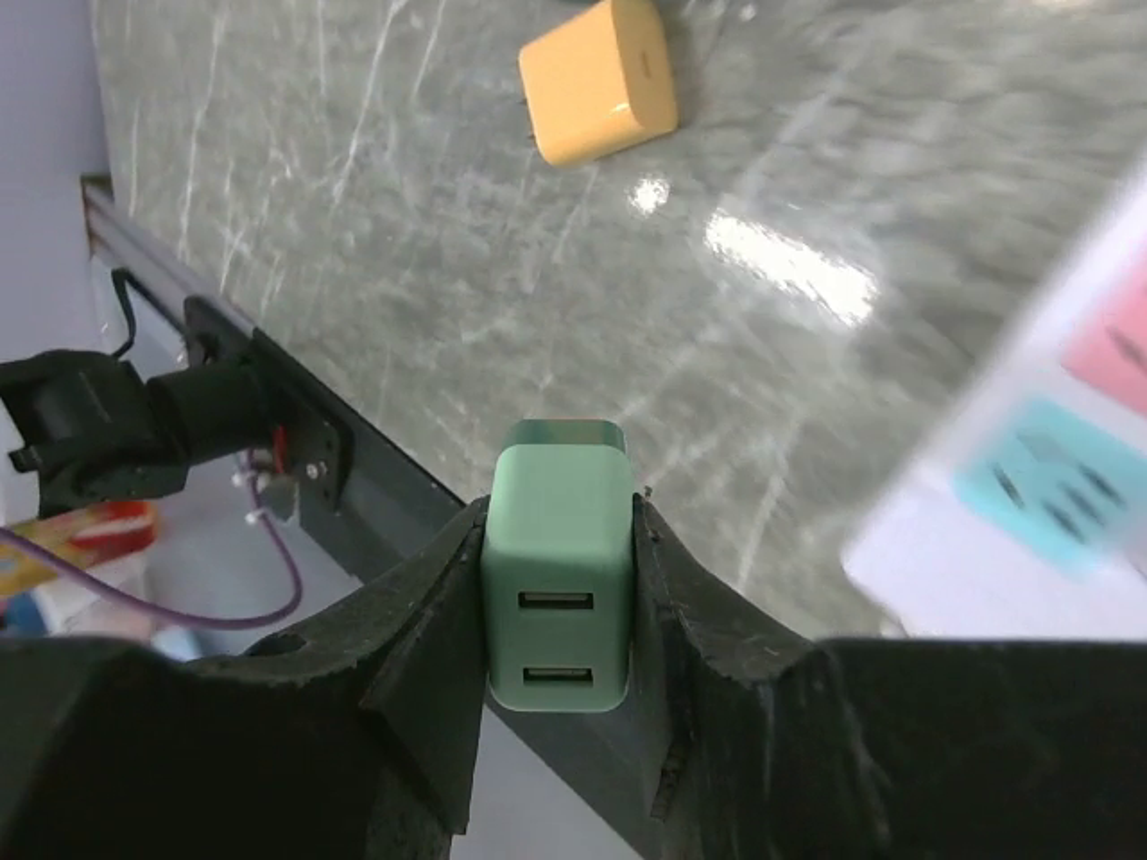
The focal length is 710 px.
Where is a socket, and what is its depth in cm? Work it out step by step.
Position in the image: (1052, 482)
Opposite edges: (1020, 541), (1096, 427)
Apparent size = sqrt((1096 - 1020)**2 + (541 - 427)**2) = 137 px
Real size ~ 3.4 cm
Distance = focal length * real size / apparent size = 710 * 3.4 / 137 = 17.6 cm
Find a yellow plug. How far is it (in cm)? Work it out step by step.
Position in the image: (595, 76)
Opposite edges: (525, 96), (668, 63)
Apparent size = sqrt((668 - 525)**2 + (96 - 63)**2) = 147 px
Real size ~ 4.9 cm
Distance = focal length * real size / apparent size = 710 * 4.9 / 147 = 23.7 cm
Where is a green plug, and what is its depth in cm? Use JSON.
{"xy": [560, 524], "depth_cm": 11.9}
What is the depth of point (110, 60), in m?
0.50
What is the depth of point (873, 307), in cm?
21.5
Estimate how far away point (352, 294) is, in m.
0.39
